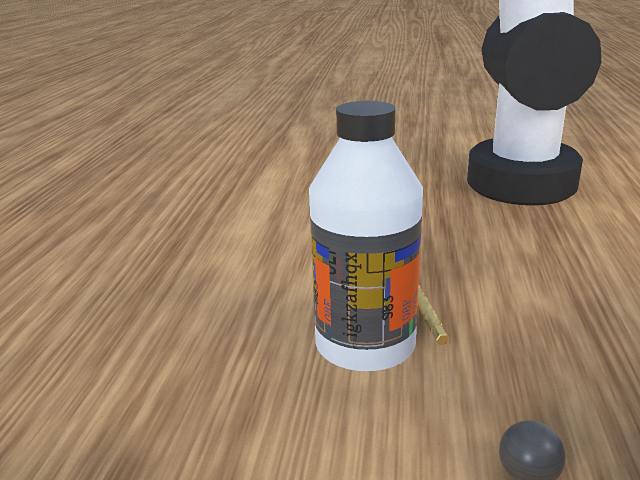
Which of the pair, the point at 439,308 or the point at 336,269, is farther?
the point at 439,308

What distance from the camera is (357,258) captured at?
311 millimetres

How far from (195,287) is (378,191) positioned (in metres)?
0.186

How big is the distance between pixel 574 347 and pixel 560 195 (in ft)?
0.714

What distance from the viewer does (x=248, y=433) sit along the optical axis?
0.994 ft

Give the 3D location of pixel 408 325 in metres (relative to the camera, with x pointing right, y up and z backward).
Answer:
(0.050, -0.048, -0.342)

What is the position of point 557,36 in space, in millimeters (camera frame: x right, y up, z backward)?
(188, 161, -482)

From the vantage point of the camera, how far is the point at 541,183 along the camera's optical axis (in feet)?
1.732

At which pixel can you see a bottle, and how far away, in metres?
(365, 243), 0.307 metres

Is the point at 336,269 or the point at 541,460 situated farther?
the point at 336,269

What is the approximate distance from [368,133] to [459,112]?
0.569 metres

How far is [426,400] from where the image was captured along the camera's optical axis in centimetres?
32.0

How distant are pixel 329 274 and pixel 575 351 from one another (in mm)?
154

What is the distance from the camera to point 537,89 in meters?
0.501

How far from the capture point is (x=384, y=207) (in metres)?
0.300

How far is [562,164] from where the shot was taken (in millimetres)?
533

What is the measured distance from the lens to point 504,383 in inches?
13.01

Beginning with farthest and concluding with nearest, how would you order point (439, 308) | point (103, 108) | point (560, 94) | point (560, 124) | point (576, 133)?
1. point (103, 108)
2. point (576, 133)
3. point (560, 124)
4. point (560, 94)
5. point (439, 308)
